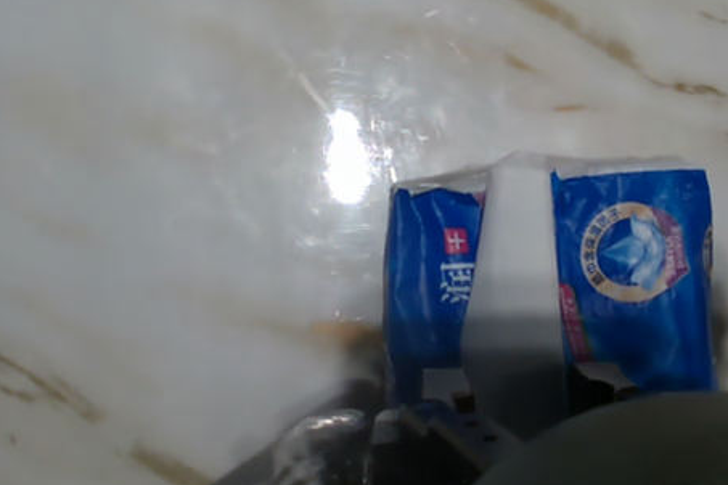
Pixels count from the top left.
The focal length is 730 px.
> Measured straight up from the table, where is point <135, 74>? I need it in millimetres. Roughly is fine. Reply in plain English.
It's 0 mm up.
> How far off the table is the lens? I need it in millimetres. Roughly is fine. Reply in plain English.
The camera is at 259 mm.
